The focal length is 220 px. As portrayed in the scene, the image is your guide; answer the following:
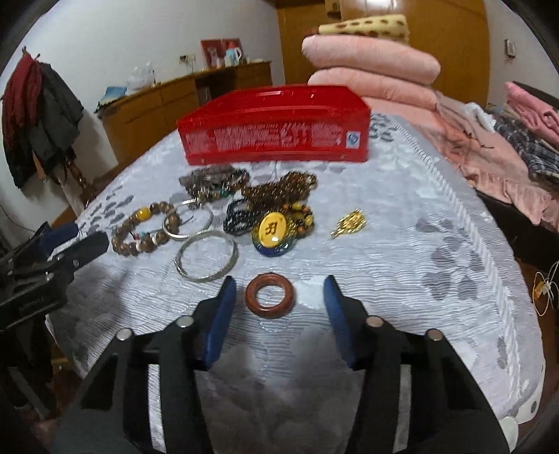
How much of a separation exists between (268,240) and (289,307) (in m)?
0.052

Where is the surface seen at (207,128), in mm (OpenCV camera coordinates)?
(-89, -123, 231)

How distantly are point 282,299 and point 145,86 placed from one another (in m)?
1.876

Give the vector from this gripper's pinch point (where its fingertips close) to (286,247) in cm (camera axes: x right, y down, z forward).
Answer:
(0.3, -2.4, 2.0)

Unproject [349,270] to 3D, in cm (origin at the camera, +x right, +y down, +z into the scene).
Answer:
(4.5, 2.6, 13.3)

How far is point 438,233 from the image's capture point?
14.3cm

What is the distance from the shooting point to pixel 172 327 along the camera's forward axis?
68 millimetres

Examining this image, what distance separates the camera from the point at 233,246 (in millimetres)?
153

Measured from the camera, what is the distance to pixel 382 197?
18.5 centimetres

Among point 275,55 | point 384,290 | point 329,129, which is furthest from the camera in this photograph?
point 275,55

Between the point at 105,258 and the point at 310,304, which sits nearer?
the point at 310,304

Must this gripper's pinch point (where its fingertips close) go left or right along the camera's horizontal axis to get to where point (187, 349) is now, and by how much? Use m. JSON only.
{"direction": "left", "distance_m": 0.033}

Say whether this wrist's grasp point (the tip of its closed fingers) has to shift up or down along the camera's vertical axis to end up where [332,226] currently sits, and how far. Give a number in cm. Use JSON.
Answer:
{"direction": "up", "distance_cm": 3.9}

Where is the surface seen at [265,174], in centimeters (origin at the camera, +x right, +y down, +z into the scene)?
(-1.6, -6.1, 23.3)

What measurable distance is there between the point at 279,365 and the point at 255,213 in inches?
4.56

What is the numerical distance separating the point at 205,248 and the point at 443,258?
0.183 m

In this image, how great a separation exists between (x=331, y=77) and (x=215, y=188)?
91.6 centimetres

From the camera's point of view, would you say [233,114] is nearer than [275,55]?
Yes

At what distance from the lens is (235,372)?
9.0cm

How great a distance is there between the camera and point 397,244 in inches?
5.63

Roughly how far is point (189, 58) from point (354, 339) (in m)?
2.701

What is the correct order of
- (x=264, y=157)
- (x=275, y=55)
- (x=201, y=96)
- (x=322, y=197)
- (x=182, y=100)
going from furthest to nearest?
(x=275, y=55) → (x=201, y=96) → (x=182, y=100) → (x=264, y=157) → (x=322, y=197)

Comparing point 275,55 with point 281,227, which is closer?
point 281,227

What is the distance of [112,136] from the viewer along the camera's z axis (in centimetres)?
125.0

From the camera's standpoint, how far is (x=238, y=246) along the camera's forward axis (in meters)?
0.160

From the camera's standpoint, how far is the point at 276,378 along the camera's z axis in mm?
87

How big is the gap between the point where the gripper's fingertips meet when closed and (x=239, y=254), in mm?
43
